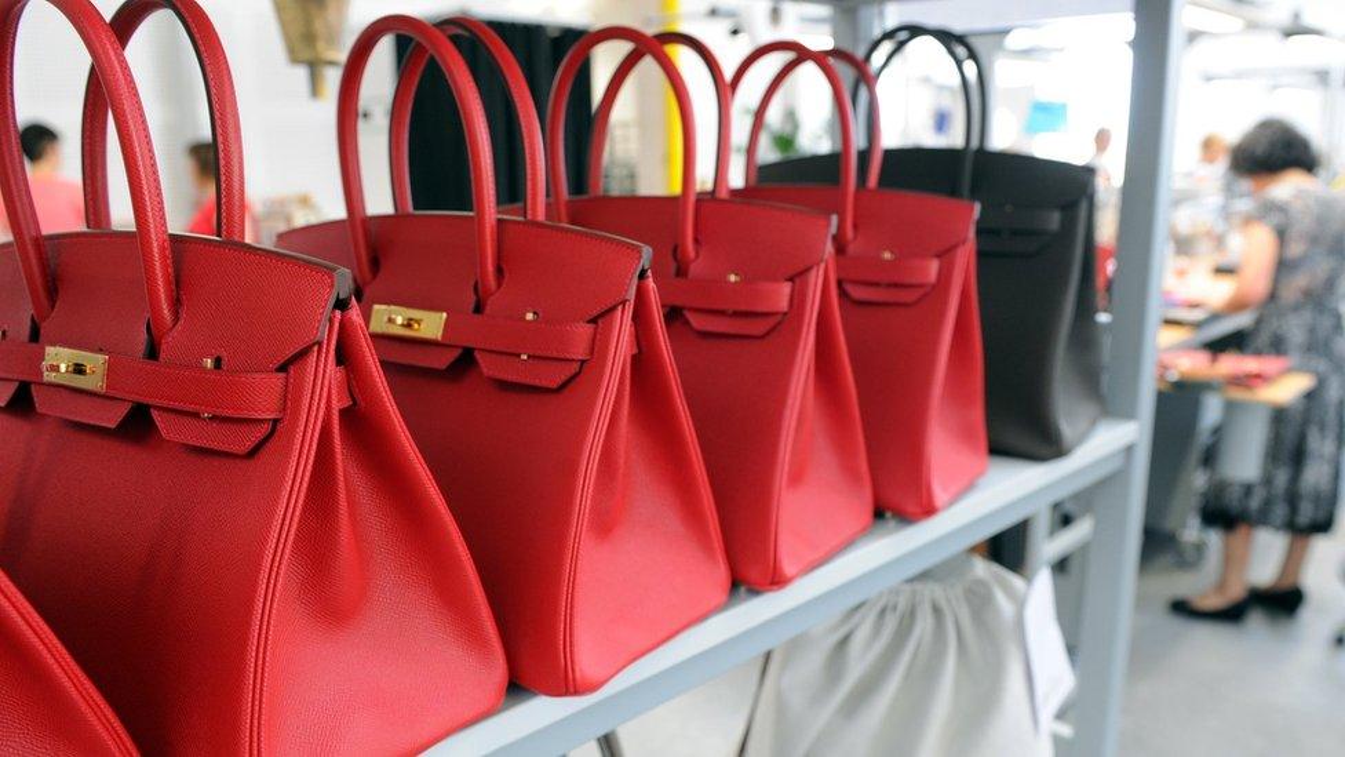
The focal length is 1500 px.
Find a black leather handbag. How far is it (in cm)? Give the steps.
Location: (1012, 266)
Endpoints: (904, 26), (1082, 436)
Span in the image = √((1082 - 904)² + (436 - 26)²) = 447 px
True span ≈ 38.6 cm
Distance = focal length · true span / span in the image = 1500 · 38.6 / 447 = 129.5 cm
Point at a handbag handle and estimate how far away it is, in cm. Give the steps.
Location: (469, 128)
Endpoints: (386, 15), (483, 299)
Span in the image = √((483 - 386)² + (299 - 15)²) = 300 px
True span ≈ 18.0 cm
Distance = focal length · true span / span in the image = 1500 · 18.0 / 300 = 90.0 cm
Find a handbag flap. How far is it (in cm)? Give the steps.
Location: (510, 317)
Endpoints: (279, 243), (623, 301)
Span in the image = √((623 - 279)² + (301 - 243)²) = 349 px
True span ≈ 21.3 cm
Distance = focal length · true span / span in the image = 1500 · 21.3 / 349 = 91.5 cm
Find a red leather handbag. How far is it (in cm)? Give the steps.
Location: (535, 397)
Endpoints: (381, 22), (640, 651)
Span in the image = √((640 - 381)² + (651 - 22)²) = 680 px
True span ≈ 41.8 cm
Distance = focal length · true span / span in the image = 1500 · 41.8 / 680 = 92.2 cm
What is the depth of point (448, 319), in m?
0.92
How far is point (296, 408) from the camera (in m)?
0.78
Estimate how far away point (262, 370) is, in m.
0.79
